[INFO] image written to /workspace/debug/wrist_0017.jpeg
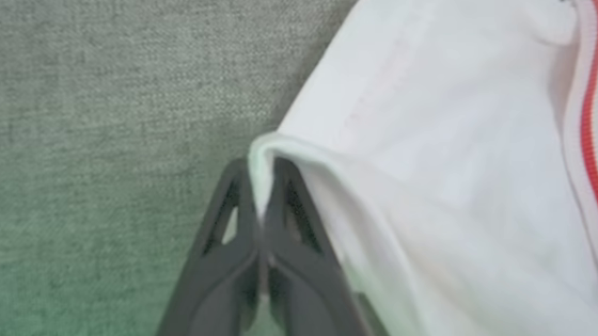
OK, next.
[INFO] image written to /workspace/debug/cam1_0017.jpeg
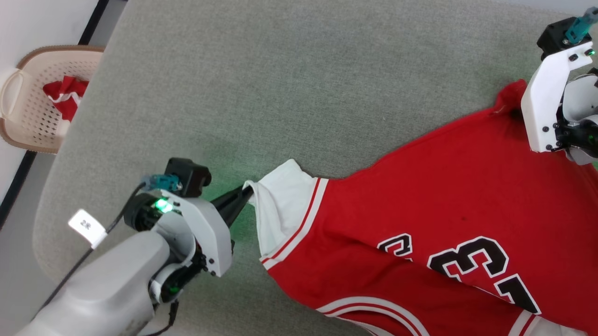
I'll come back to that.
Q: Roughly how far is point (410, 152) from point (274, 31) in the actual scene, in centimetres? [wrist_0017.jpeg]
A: 4.1cm
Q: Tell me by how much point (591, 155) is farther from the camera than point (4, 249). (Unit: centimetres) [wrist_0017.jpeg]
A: 2.5cm
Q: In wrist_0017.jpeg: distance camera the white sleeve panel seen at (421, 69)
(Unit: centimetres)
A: 11.8cm
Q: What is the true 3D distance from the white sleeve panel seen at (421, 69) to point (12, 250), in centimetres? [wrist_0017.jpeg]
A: 9.3cm
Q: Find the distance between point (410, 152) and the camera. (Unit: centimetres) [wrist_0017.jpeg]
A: 11.9cm
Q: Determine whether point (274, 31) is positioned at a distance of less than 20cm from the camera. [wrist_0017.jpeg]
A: yes
